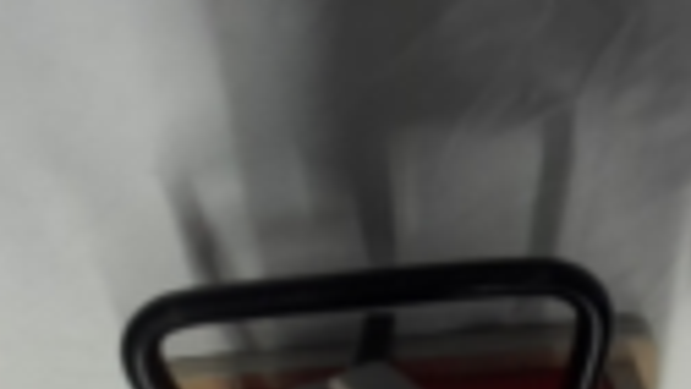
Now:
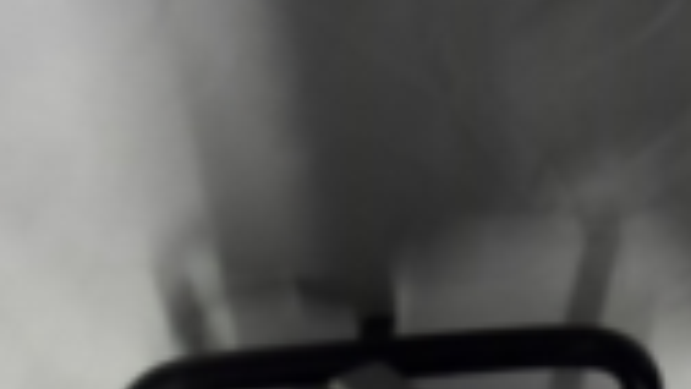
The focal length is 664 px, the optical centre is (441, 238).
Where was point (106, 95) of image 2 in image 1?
out of view
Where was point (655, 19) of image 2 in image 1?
out of view
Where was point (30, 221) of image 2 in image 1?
out of view
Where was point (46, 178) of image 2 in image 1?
out of view
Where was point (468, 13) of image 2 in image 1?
out of view
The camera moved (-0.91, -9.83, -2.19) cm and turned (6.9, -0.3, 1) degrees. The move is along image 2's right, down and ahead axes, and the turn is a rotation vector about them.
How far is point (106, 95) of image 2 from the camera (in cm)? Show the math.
Same point in image 1: out of view, so can't triangulate
Estimated depth ≈ 13.3 cm
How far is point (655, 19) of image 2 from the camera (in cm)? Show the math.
Same point in image 1: out of view, so can't triangulate
Estimated depth ≈ 13.3 cm
